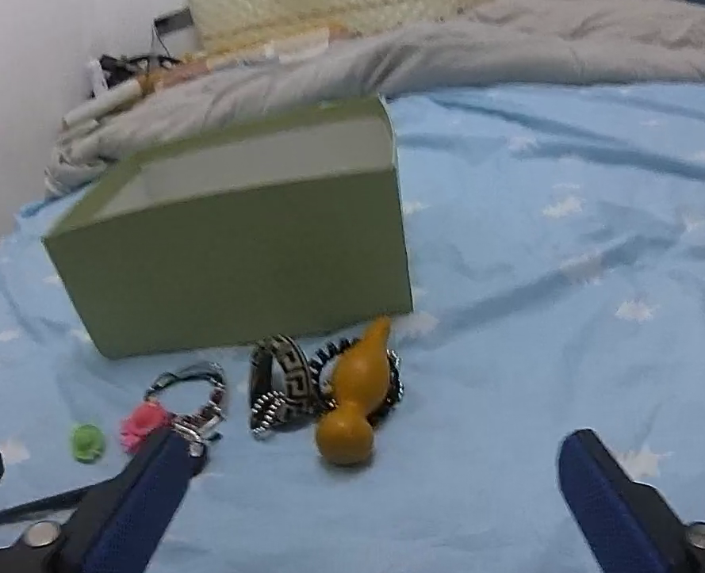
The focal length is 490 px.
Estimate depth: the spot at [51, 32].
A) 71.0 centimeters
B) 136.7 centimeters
B

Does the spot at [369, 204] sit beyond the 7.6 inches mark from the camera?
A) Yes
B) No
A

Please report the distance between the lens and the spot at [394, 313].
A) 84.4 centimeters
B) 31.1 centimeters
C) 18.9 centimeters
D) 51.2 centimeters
B

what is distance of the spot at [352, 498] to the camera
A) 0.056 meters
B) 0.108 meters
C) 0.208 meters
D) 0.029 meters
C

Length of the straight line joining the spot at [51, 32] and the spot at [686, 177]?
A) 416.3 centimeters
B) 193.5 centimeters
B

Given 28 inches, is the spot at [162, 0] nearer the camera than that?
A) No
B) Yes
A

